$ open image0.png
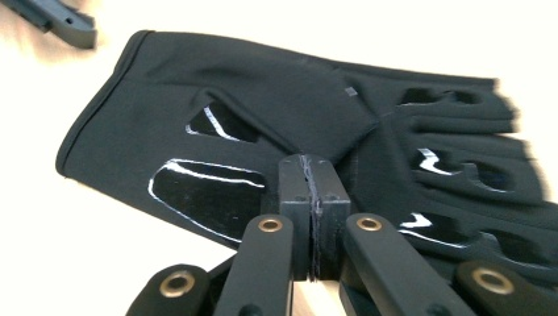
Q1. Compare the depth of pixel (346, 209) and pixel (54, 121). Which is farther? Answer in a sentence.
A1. Pixel (54, 121) is deeper.

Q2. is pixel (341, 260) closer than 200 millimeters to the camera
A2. Yes.

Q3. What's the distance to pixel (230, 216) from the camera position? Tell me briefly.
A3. 102 millimeters or so.

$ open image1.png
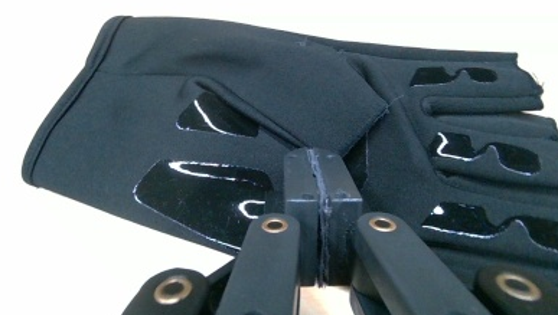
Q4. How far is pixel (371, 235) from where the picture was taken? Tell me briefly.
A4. Maybe 67 millimeters.

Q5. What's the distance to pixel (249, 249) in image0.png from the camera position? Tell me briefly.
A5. Close to 62 millimeters.

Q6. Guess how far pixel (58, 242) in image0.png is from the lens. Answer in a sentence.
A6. That's 116 millimeters.

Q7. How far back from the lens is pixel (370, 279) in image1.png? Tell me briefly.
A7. About 69 millimeters.

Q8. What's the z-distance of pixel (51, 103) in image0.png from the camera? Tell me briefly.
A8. 150 millimeters.

